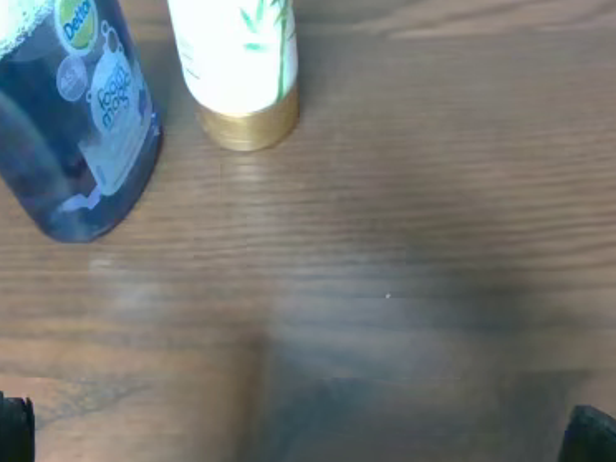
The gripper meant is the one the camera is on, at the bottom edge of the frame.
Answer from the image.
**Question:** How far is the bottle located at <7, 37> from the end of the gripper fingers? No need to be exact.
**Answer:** roughly 0.14 m

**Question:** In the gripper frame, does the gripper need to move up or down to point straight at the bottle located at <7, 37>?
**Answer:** up

